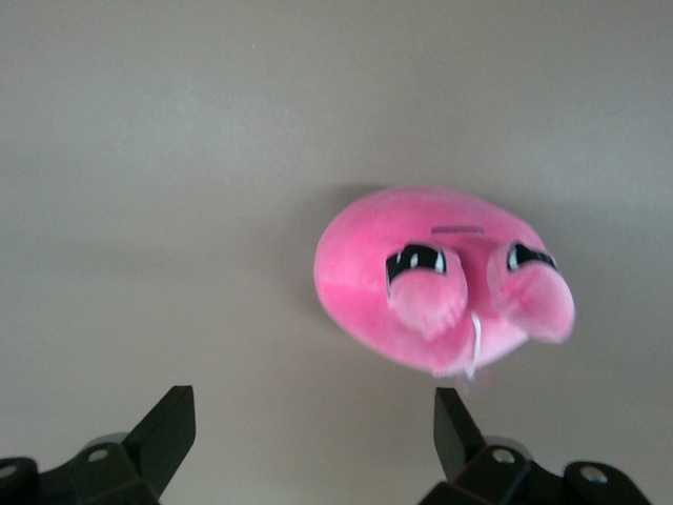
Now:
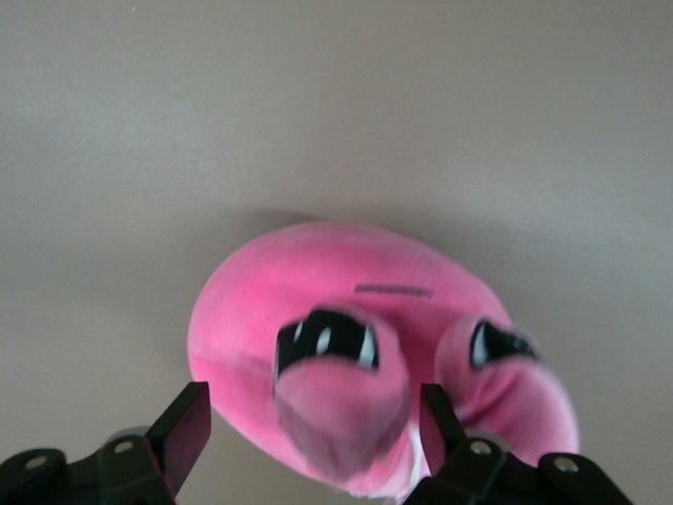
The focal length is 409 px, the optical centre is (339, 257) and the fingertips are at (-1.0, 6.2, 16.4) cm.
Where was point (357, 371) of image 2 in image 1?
[434, 274]
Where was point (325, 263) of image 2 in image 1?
[410, 215]
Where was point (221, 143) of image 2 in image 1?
[319, 134]
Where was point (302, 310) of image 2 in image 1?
[398, 246]
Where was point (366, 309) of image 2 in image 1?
[439, 243]
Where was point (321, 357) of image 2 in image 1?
[413, 269]
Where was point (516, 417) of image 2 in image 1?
[534, 296]
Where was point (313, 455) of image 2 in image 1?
[410, 332]
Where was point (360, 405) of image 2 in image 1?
[437, 293]
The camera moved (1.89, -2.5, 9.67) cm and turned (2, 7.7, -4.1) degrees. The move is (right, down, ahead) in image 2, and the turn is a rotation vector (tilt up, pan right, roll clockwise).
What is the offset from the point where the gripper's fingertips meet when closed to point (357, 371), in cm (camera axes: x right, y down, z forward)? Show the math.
In image 1: (434, 274)
Lens distortion: small
Without the rotation = (434, 274) rotated by (-2, -7.7, 4.1) degrees = (376, 293)
Shift in y = 293 − 371 = -78 px
Pixels from centre = 293 − 257 = 36 px
Depth = (focal length × move down − pixels from centre × move ahead) / shift = (409 × (-2.5) − 36 × 9.67) / (-78) = (-1022.5 − 348.12) / (-78) = -1370.62 / (-78) = 17.6 cm
Right of the camera = (x − centre x) × depth / focal length = (357 − 339) × 17.6 / 409 = 0.8 cm
Down from the camera = (y − centre y) × depth / focal length = (371 − 257) × 17.6 / 409 = 4.9 cm
Offset = (right, down, depth) − fingertips = (0.8, 4.9, 17.6) − (-1.0, 6.2, 16.4) = (1.8, -1.3, 1.2) cm
Between the fingers? maybe
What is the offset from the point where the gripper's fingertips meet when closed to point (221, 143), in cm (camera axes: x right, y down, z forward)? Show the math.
In image 1: (319, 134)
Lens distortion: small
Without the rotation = (319, 134) rotated by (-2, -7.7, 4.1) degrees = (272, 145)
Shift in x = 272 − 221 = 51 px
Pixels from centre = 272 − 339 = -67 px
Depth = (focal length × move right − pixels from centre × move ahead) / shift = (409 × 1.89 − (-67) × 9.67) / 51 = (773.01 − (-647.89)) / 51 = 1420.9 / 51 = 27.9 cm
Right of the camera = (x − centre x) × depth / focal length = (221 − 339) × 27.9 / 409 = -8.0 cm
Down from the camera = (y − centre y) × depth / focal length = (143 − 257) × 27.9 / 409 = -7.8 cm
Offset = (right, down, depth) − fingertips = (-8.0, -7.8, 27.9) − (-1.0, 6.2, 16.4) = (-7.0, -14.0, 11.5) cm
Between the fingers? no
